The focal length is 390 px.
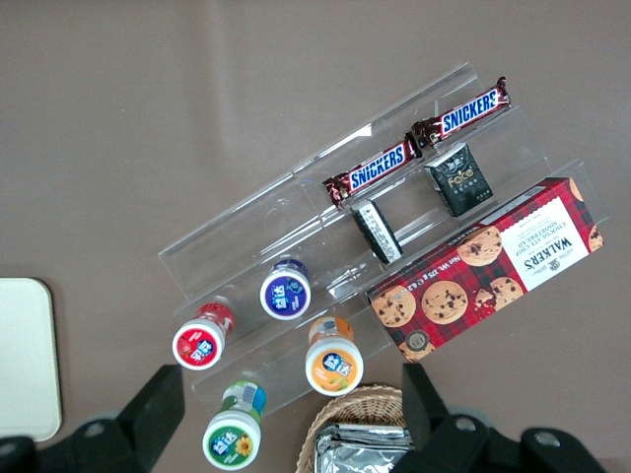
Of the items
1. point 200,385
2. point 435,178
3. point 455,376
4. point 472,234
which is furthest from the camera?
point 455,376

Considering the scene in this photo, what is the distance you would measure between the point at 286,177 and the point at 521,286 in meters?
0.329

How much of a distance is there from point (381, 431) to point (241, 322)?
25.2 centimetres

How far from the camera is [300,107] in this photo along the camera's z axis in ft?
1.815

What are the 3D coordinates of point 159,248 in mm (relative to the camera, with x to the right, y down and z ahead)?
(-236, 22, 570)

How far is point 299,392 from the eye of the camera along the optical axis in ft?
1.733

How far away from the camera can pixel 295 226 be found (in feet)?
1.879

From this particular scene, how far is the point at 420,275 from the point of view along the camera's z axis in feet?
1.344

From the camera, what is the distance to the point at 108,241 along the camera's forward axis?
1.866 feet

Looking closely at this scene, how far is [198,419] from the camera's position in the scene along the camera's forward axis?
1.977 feet

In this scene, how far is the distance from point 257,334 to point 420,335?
26.0 cm

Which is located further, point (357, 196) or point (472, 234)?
point (357, 196)

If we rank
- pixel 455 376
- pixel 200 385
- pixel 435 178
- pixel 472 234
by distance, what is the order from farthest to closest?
pixel 455 376 → pixel 200 385 → pixel 435 178 → pixel 472 234

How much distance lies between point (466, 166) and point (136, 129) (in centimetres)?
44.2

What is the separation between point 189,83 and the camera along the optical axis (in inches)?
21.51

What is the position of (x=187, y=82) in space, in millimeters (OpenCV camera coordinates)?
(-186, -211, 546)

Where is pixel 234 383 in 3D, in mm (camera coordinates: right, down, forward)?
(-112, 192, 501)

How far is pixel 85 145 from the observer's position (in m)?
0.552

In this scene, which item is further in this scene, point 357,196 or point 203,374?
point 203,374

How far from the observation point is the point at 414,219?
57.7 centimetres

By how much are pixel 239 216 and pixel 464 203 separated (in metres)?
0.306

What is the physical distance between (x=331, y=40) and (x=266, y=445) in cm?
60.9

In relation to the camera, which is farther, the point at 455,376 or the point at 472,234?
the point at 455,376
